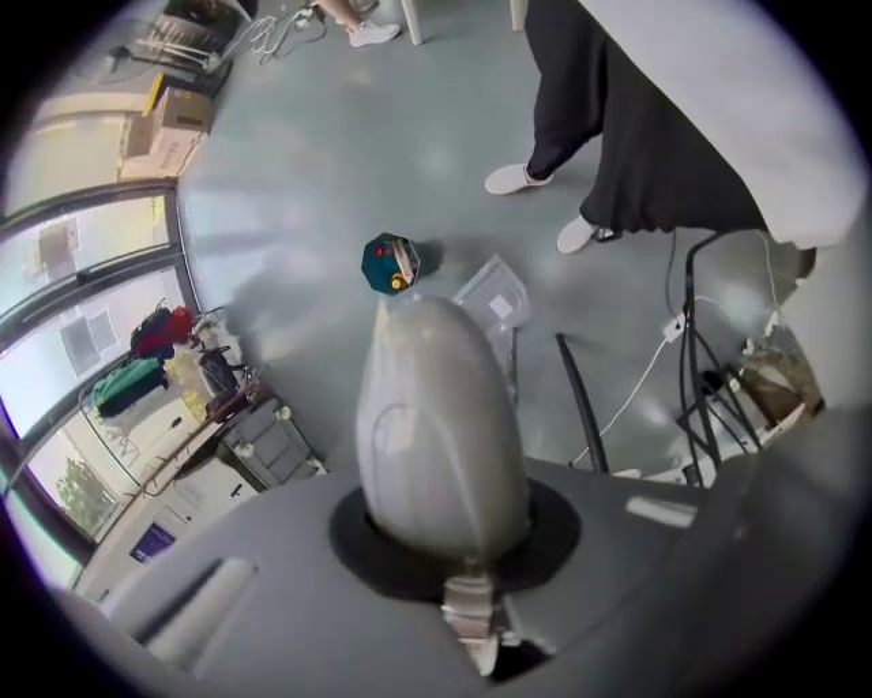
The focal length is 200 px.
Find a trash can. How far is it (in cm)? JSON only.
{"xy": [390, 262], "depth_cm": 80.6}
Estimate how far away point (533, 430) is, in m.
1.277
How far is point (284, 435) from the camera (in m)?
1.712
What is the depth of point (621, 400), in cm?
105.1
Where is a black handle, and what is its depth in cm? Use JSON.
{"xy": [581, 400], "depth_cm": 65.0}
